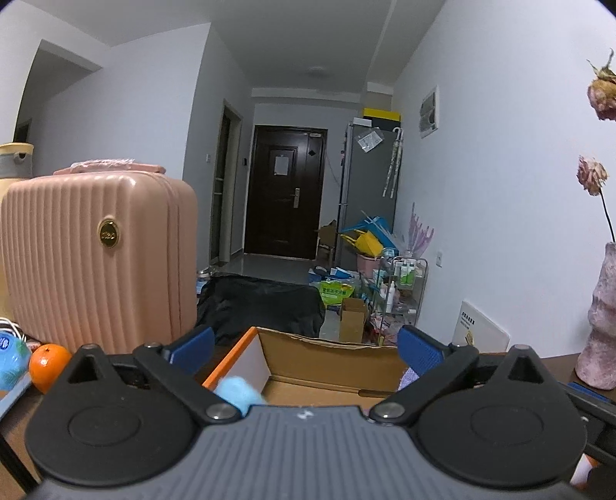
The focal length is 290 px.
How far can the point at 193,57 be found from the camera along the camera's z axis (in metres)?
2.037

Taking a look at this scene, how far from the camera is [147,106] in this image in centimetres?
211.9

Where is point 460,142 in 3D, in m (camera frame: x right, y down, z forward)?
(0.850, -0.633, 1.343)

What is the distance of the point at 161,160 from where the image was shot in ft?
7.291

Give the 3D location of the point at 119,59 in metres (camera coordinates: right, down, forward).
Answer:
(-1.986, -2.097, 2.011)

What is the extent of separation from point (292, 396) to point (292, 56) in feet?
11.606

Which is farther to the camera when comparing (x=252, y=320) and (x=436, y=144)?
(x=436, y=144)

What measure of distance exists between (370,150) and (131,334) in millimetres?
2711

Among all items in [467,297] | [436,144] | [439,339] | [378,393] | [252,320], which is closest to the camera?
[378,393]

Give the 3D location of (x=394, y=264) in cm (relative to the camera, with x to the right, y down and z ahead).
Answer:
(55.5, 4.3, 177.5)

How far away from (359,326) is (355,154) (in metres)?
1.626

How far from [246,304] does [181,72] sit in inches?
91.20

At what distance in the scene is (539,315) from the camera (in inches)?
26.96

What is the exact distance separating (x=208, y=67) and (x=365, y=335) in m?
2.787

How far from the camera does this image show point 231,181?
367.6cm

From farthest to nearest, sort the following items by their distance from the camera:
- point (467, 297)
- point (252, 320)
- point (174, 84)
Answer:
point (174, 84) > point (467, 297) > point (252, 320)

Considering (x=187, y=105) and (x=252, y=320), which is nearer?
(x=252, y=320)

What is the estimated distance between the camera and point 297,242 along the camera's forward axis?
4538 mm

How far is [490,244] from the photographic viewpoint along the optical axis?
1.046 m

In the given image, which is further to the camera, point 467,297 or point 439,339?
point 439,339

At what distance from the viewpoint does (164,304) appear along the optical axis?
273 mm

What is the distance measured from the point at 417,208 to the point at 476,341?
4.113 feet

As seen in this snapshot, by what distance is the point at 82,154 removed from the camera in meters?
2.188
